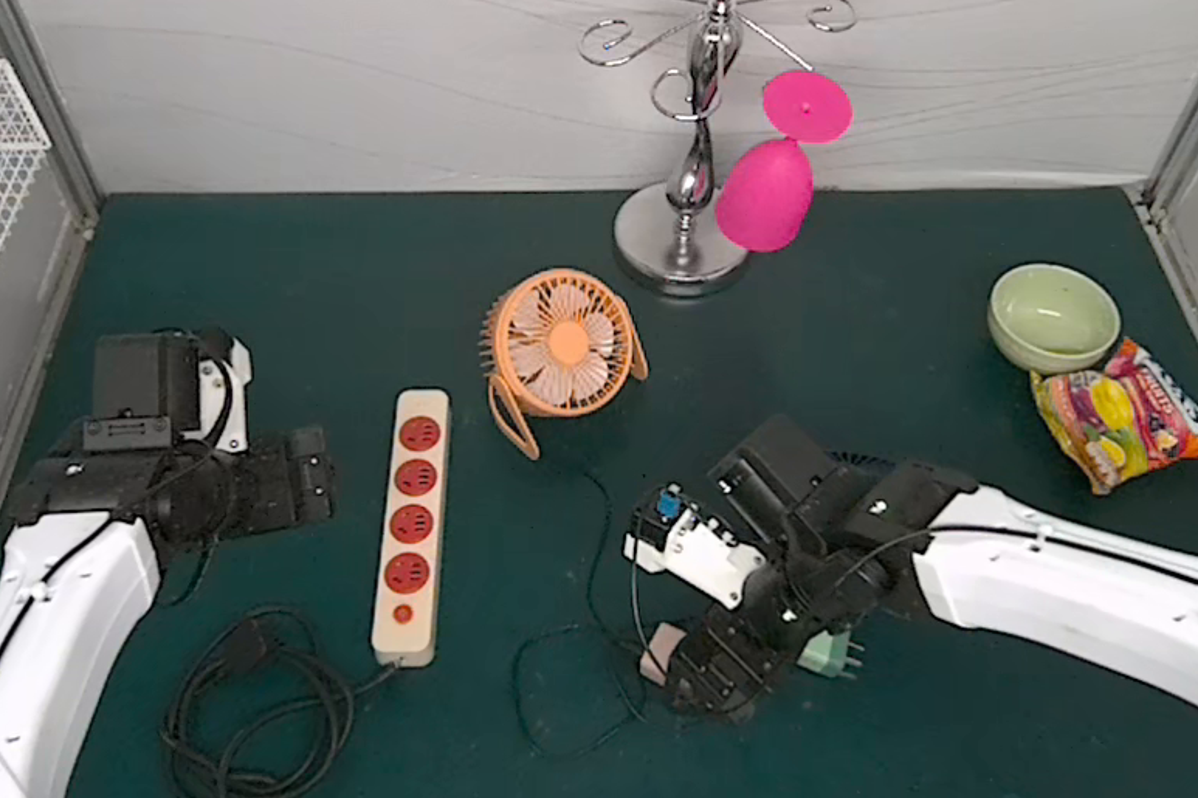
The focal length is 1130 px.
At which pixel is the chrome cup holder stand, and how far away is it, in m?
(674, 239), 1.189 m
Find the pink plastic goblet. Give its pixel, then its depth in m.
(764, 203), 1.017 m
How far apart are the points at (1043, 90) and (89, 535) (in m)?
1.010
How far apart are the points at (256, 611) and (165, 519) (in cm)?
33.4
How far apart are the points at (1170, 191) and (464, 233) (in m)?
0.774
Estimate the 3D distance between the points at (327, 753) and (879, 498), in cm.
45.9
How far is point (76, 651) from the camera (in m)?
0.507
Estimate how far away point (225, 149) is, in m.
1.220
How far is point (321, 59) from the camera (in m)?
1.107
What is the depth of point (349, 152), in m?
1.221
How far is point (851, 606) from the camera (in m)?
0.643
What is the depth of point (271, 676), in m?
0.884
